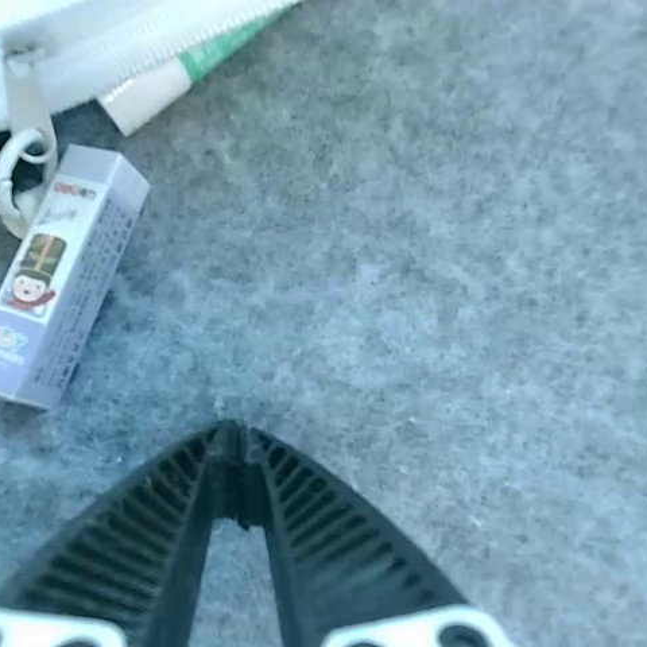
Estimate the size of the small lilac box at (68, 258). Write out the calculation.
True size ≈ 5.9 cm
Edge pixels: (6, 398), (117, 152)
Size in pixels = √((117 − 6)² + (398 − 152)²) = 270 px
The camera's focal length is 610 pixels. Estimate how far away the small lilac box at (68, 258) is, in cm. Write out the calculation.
Distance = focal length × true size ÷ size in pixels = 610 × 5.9 ÷ 270 = 13.3 cm
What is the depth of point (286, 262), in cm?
14.8
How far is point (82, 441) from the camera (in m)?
0.140
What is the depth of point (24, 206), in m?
0.144
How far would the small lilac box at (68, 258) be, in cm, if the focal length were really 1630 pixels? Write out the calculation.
Distance = focal length × true size ÷ size in pixels = 1630 × 5.9 ÷ 270 = 35.6 cm
